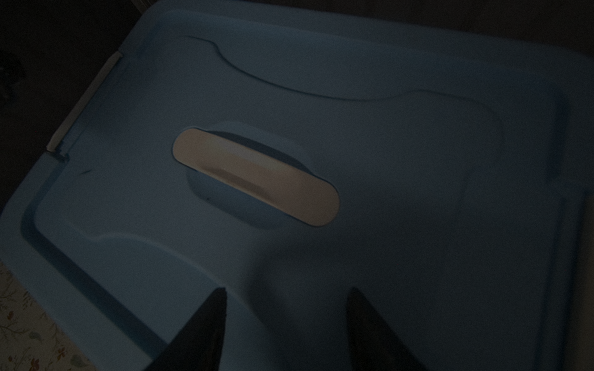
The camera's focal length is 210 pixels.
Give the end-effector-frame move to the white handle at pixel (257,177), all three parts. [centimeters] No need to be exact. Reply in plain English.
You'd move 1cm to the left, 4cm up and 5cm forward.

